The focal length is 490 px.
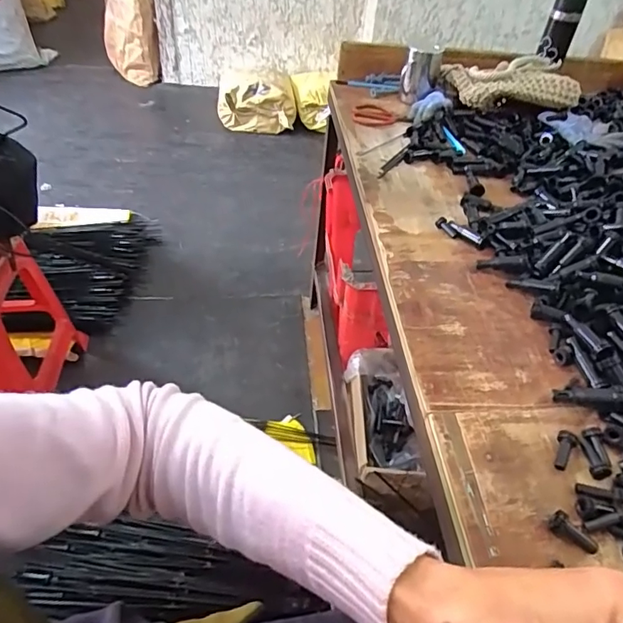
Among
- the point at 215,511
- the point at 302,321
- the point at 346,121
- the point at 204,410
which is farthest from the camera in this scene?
the point at 302,321

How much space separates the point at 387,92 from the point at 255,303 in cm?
79.5

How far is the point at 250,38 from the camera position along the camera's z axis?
2.412m

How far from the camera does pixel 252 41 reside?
241.8 centimetres

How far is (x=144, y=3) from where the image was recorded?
2227mm

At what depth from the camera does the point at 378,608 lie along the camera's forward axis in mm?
240

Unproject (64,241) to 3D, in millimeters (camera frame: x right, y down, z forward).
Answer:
(-814, -234, 1605)

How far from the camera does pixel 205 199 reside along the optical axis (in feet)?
6.100

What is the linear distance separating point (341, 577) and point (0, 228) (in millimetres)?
846

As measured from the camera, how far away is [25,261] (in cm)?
112.0

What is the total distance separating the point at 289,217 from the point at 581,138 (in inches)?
43.77

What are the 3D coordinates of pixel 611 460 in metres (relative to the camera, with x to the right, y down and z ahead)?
(0.288, 0.141, 0.492)

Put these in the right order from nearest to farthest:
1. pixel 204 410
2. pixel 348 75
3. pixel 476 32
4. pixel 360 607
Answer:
pixel 360 607 → pixel 204 410 → pixel 348 75 → pixel 476 32

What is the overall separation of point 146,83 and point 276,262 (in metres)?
1.528

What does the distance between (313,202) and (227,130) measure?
103.6cm

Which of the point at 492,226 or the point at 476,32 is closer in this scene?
the point at 492,226

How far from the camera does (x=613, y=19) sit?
2.158 m

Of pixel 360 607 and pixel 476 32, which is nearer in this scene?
pixel 360 607

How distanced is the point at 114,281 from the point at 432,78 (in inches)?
42.66

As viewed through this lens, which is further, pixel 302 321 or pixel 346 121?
pixel 302 321

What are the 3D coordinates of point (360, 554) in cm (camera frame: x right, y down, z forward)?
(2.4, 11.6, 25.2)

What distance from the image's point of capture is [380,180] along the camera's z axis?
0.820 m

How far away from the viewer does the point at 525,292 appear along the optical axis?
64.2cm
